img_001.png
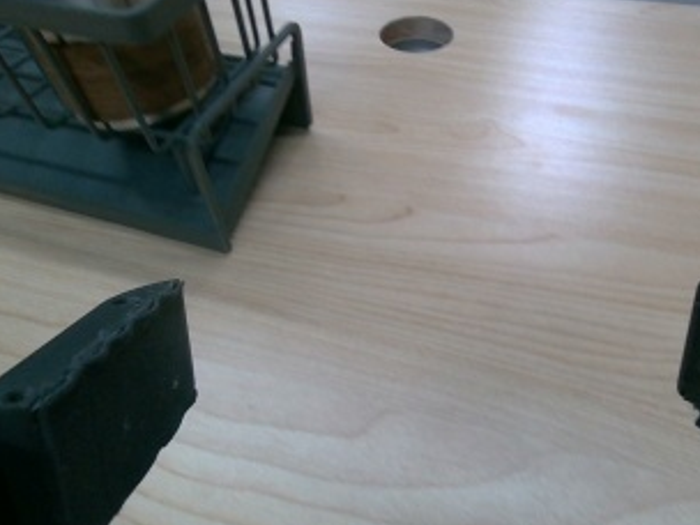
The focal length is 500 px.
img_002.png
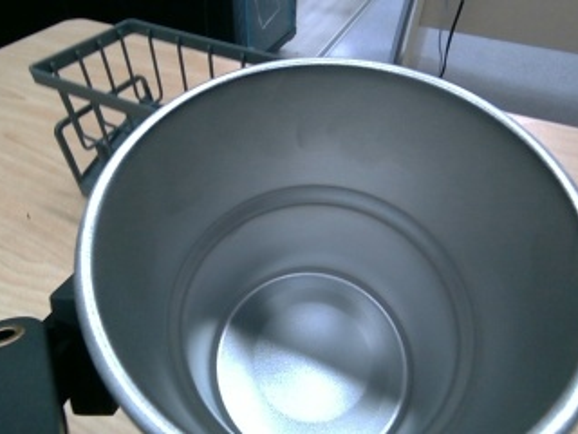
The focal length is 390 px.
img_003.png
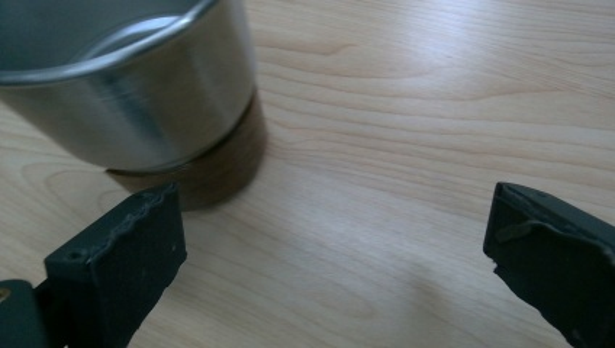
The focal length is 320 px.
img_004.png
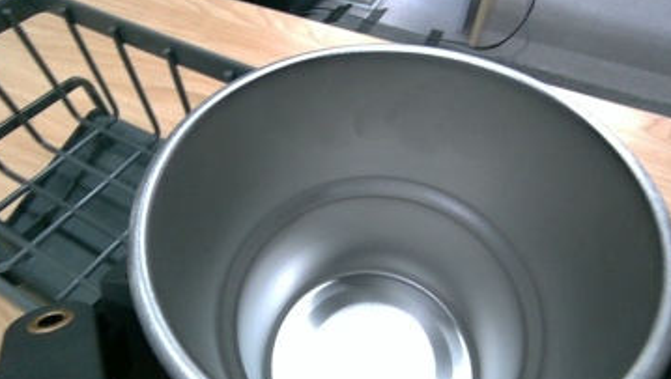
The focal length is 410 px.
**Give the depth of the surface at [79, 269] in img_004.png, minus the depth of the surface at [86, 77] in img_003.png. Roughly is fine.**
0.12 meters

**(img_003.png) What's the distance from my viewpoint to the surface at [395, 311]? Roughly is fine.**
0.11 meters

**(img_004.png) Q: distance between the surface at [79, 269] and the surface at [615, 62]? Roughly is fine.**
1.83 meters

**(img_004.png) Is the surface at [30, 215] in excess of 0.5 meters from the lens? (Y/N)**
N

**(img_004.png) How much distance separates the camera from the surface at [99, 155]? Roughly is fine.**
0.20 meters

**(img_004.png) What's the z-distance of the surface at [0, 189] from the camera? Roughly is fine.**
0.23 meters

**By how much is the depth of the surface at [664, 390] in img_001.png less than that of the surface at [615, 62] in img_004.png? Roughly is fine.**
1.33 meters

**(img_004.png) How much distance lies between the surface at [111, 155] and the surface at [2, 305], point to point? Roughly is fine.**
0.08 meters

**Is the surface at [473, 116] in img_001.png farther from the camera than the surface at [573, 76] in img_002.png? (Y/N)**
N

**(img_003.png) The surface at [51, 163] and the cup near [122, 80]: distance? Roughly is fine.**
0.12 meters

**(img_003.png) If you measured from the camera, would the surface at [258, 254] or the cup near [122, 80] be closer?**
The cup near [122, 80]

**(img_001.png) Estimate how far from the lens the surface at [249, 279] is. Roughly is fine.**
0.22 meters

